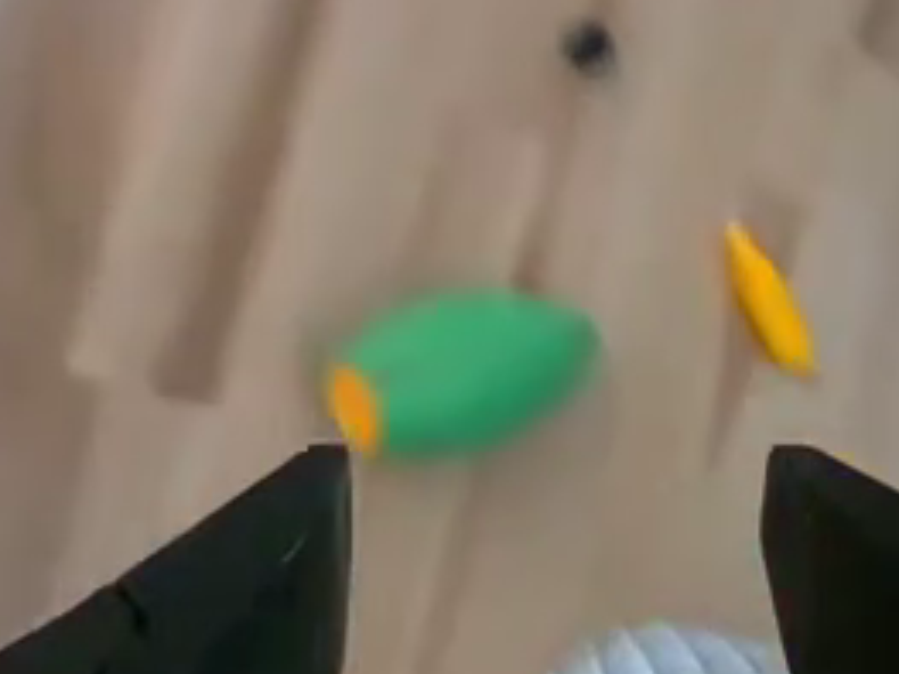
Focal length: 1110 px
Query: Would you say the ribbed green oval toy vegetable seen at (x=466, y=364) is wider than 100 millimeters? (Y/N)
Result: N.
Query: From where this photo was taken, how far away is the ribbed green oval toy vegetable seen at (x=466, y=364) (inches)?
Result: 13.3 inches.
